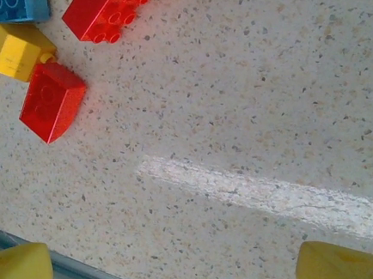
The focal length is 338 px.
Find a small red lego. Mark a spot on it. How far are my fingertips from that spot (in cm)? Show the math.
Where the fingertips would meet: at (172, 258), depth: about 9.3 cm
Small red lego: at (51, 100), depth: about 23.1 cm
Ahead = object depth - fingertip depth = 23.1 - 9.3 = 13.8 cm
Right of the fingertips: about -8.1 cm
Down from the fingertips: about -5.7 cm
Straight-line distance = sqrt(ahead^2 + right^2 + down^2) = sqrt(13.8^2 + (-8.1)^2 + (-5.7)^2) = 17.0 cm
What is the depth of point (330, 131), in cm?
17.7
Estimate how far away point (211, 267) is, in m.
0.230
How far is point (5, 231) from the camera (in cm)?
33.1
